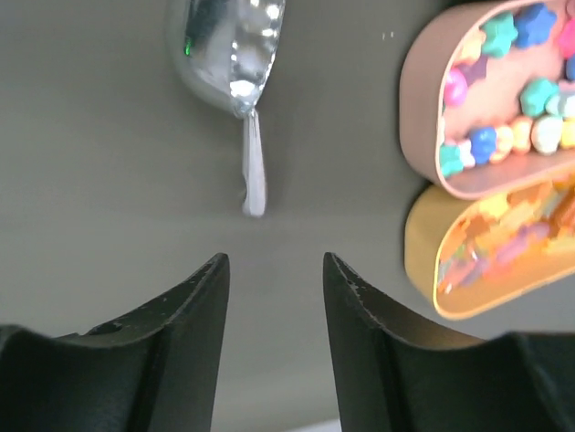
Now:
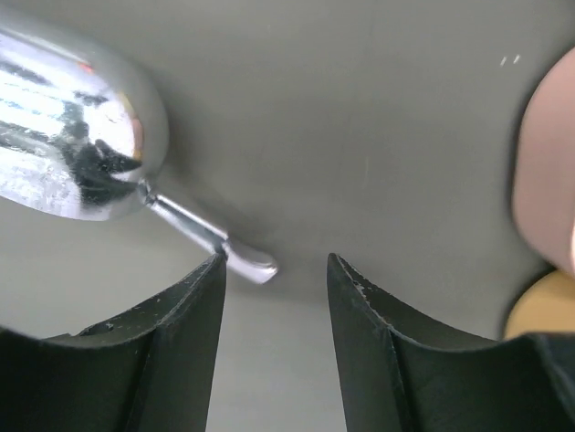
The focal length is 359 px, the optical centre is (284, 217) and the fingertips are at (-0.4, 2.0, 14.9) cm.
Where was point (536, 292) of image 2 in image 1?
[421, 201]
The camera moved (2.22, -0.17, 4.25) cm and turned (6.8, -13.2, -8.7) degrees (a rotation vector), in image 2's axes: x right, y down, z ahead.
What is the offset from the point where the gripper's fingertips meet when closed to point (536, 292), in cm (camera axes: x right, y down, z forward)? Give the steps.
In image 1: (421, 201)
Lens distortion: small, but the point shifts too little to triangulate reliably
Depth by eye: about 17.1 cm
Right of the camera: about 12.2 cm
Down from the camera: about 3.6 cm
From the fingertips = (right, down, depth) - fingertips = (12.2, 3.6, 17.1) - (-0.4, 2.0, 14.9) = (12.6, 1.6, 2.2) cm
Between the fingers? no
